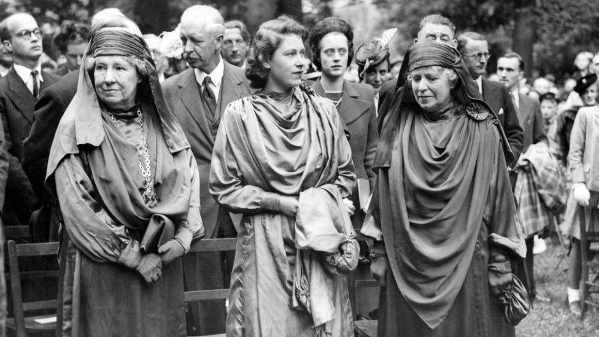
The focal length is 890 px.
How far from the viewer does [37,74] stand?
298 inches

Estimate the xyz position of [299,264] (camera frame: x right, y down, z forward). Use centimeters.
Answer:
(0, 54, 498)

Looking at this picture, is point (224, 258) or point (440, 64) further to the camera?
point (224, 258)

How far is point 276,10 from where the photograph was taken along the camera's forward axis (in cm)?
1004

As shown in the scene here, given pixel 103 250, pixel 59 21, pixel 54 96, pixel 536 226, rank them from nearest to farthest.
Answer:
pixel 103 250
pixel 54 96
pixel 536 226
pixel 59 21

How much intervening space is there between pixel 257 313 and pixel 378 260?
0.91 metres

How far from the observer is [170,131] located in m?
5.31

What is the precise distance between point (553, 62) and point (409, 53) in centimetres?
2293

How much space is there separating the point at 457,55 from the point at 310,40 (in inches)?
70.6

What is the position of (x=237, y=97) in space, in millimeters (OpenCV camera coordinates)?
(-459, -530, 6633)

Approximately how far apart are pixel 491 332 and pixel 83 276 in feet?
8.04

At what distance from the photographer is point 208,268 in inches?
267

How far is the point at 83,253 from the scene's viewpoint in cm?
495

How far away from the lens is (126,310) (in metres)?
5.01

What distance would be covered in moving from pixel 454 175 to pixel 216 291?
1749 mm

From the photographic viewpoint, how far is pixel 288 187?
504 cm

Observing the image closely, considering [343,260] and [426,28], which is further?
[426,28]

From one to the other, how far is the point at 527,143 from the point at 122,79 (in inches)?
211

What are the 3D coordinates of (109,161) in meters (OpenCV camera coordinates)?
(-1.06, -0.04, 4.97)

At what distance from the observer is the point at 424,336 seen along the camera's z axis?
5.40m

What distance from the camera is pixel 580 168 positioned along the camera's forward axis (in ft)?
28.0

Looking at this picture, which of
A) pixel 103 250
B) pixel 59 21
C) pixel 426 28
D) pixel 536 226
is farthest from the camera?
pixel 59 21

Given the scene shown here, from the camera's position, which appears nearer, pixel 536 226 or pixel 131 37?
pixel 131 37
